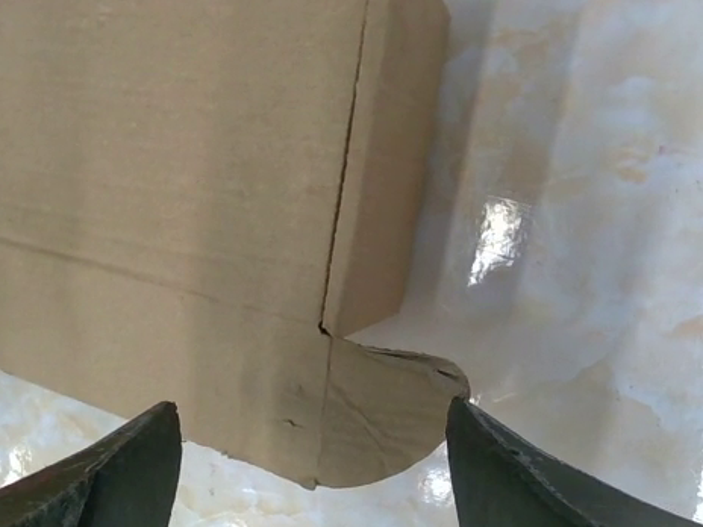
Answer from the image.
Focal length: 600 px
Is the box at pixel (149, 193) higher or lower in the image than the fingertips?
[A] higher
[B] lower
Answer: A
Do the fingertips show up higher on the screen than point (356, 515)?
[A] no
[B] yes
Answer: B
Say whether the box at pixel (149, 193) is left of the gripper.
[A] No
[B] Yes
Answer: B
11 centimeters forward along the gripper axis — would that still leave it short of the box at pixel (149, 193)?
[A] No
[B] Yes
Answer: A
